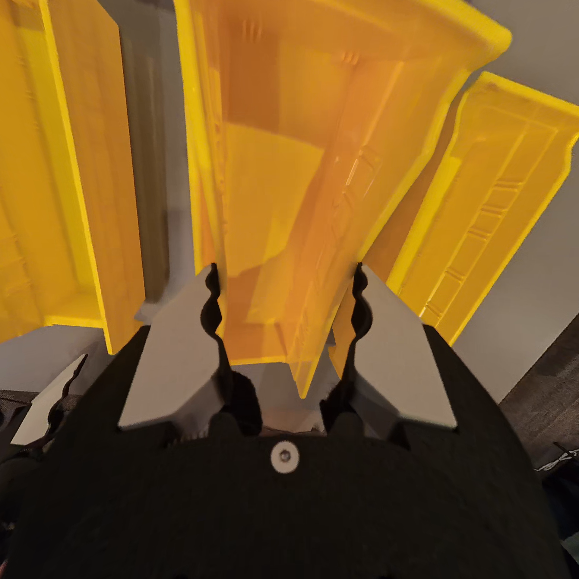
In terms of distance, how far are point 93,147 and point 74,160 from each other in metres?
0.027

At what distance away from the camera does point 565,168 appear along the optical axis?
189 mm

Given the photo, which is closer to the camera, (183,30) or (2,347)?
(183,30)

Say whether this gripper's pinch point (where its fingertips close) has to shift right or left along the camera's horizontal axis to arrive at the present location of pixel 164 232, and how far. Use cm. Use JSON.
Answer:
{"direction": "left", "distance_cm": 14.5}

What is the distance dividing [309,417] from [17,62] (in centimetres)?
61.7

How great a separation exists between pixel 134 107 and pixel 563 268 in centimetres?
57.3

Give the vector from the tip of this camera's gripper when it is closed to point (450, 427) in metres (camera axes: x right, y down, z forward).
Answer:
(0.040, 0.048, -0.094)

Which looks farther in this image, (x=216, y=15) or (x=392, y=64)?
(x=392, y=64)

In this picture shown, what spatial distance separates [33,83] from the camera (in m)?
0.214

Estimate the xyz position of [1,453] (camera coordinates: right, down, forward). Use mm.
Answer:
(-303, 173, 256)

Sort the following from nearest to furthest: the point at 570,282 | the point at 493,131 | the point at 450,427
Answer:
the point at 450,427, the point at 493,131, the point at 570,282

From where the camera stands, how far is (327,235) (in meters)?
0.199

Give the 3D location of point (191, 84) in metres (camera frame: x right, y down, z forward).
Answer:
(-0.037, -0.078, 0.092)

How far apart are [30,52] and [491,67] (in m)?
0.417

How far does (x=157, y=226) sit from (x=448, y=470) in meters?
0.315

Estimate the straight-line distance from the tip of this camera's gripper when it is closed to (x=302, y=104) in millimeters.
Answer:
125

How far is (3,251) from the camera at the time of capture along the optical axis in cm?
21.5

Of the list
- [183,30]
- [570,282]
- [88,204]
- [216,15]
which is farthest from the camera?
[570,282]

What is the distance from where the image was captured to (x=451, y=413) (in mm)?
61

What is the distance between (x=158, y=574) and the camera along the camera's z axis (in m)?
0.036

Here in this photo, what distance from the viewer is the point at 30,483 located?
0.848 ft

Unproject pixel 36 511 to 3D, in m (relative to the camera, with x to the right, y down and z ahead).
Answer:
(-0.047, 0.042, 0.046)

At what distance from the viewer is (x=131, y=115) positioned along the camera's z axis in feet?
0.760

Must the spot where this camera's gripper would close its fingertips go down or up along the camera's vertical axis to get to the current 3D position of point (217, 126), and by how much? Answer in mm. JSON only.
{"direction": "up", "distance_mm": 85}

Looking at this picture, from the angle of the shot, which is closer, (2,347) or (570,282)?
(2,347)

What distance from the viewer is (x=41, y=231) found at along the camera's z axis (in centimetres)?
24.6

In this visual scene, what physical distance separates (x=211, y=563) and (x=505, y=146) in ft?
1.106
